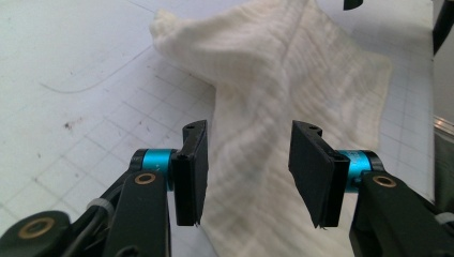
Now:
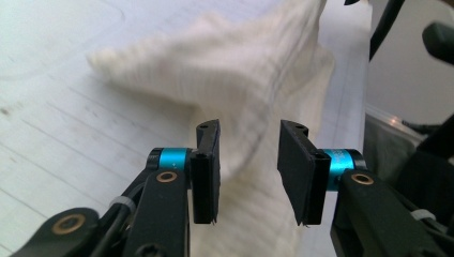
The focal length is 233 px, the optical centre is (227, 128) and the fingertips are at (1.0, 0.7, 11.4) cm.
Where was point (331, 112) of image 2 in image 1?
[393, 128]
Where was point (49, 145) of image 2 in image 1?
[108, 160]
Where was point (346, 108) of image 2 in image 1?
[410, 123]
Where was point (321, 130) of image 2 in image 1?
[382, 146]
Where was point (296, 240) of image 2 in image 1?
out of view
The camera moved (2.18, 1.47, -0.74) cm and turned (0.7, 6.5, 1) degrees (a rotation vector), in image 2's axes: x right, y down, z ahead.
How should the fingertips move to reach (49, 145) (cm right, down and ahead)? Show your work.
Match in image 1: (108, 160)
Lens distortion: small
With the camera's turn undone = (108, 160) rotated by (-0.7, -6.5, -1) degrees = (73, 168)
Disparity in x = 73 − 49 = 24 px
Pixels from centre = 73 − 227 = -154 px
Depth = (focal length × move right − pixels from centre × move ahead) / disparity = (233 × 2.18 − (-154) × (-0.74)) / 24 = (507.94 − 113.96) / 24 = 393.98 / 24 = 16.4 cm
Right of the camera = (x − centre x) × depth / focal length = (49 − 227) × 16.4 / 233 = -12.5 cm
Down from the camera = (y − centre y) × depth / focal length = (145 − 128) × 16.4 / 233 = 1.2 cm
From the fingertips = (right, down, depth) − fingertips = (-12.5, 1.2, 16.4) − (1.0, 0.7, 11.4) = (-13.5, 0.5, 5.0) cm
Between the fingers? no
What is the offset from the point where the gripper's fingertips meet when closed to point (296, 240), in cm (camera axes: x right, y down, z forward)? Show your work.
Match in image 1: out of view, so can't triangulate
Depth by eye ≈ 15.1 cm
Right of the camera = (x − centre x) × depth / focal length = (296 − 227) × 15.1 / 233 = 4.5 cm
Down from the camera = (y − centre y) × depth / focal length = (240 − 128) × 15.1 / 233 = 7.3 cm
From the fingertips = (right, down, depth) − fingertips = (4.5, 7.3, 15.1) − (1.0, 0.7, 11.4) = (3.5, 6.6, 3.7) cm
Between the fingers? no
